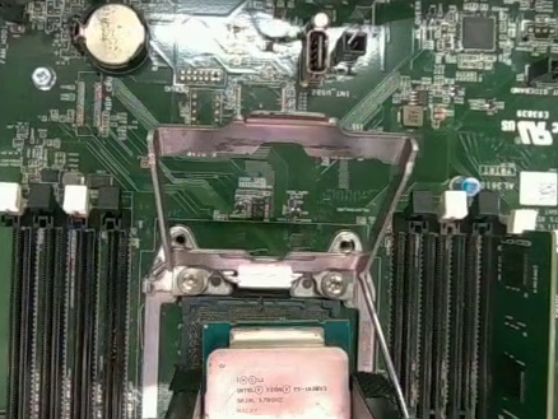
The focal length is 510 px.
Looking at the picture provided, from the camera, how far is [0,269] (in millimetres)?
159

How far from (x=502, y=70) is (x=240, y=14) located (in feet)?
0.30

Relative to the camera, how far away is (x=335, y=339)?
160mm

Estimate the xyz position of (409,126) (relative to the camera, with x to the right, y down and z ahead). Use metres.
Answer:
(0.044, -0.028, 0.173)

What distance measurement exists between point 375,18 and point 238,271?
9.8 centimetres

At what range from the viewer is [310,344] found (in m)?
0.16

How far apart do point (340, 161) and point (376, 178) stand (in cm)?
1.4

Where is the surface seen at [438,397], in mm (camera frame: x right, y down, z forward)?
(54, 63, 174)

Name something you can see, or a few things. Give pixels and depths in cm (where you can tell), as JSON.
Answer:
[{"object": "metal load plate", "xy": [283, 135]}, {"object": "open socket", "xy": [237, 310], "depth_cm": 16.3}, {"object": "green motherboard", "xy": [454, 75], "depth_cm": 17.6}]

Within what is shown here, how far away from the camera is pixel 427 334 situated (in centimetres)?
17.3

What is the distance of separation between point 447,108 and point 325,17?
53 mm

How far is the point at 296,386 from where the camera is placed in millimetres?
152

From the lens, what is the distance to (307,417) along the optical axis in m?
0.15

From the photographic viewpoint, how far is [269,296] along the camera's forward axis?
0.17 metres

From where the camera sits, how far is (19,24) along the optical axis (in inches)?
6.36
